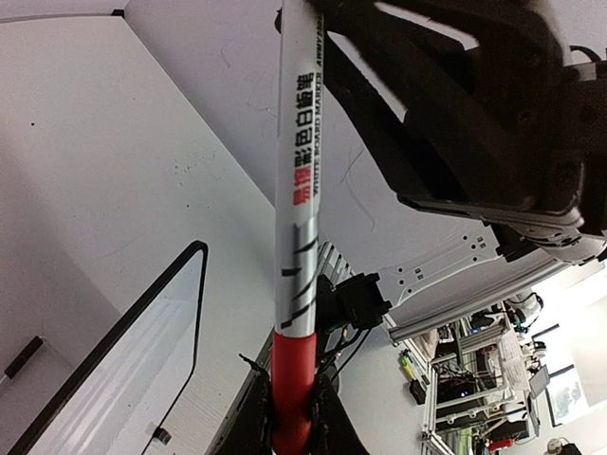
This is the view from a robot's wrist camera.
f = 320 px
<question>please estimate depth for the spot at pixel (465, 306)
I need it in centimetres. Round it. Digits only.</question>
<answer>66</answer>
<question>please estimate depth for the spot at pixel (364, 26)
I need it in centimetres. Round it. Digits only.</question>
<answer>6</answer>
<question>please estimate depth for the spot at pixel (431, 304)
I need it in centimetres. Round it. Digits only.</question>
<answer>72</answer>
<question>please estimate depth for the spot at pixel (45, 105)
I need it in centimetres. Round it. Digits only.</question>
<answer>35</answer>
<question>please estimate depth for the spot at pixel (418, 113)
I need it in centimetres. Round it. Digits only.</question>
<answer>7</answer>
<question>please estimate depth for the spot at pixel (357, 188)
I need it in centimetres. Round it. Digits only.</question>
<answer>64</answer>
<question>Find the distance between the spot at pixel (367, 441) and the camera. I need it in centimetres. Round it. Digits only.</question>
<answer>51</answer>
